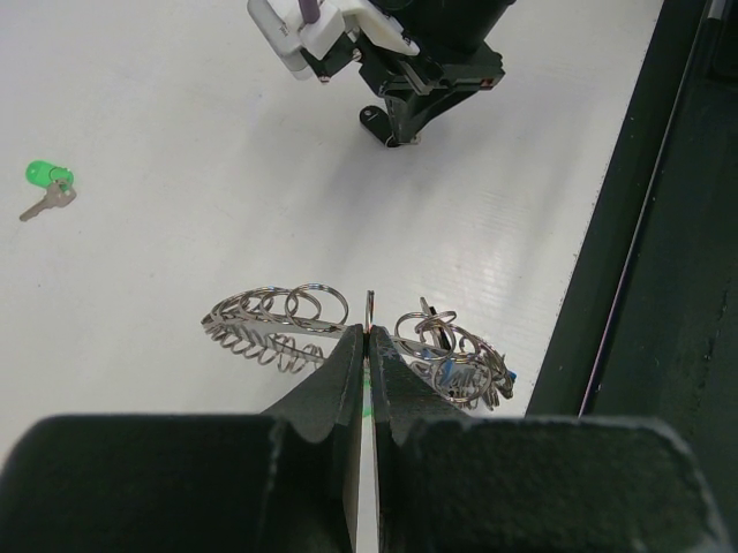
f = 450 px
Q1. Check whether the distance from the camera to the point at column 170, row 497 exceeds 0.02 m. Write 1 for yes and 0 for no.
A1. 1

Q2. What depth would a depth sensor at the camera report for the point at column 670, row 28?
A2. 0.387 m

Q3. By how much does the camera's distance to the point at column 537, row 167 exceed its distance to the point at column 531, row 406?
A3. 0.050 m

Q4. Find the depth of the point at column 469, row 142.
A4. 0.372 m

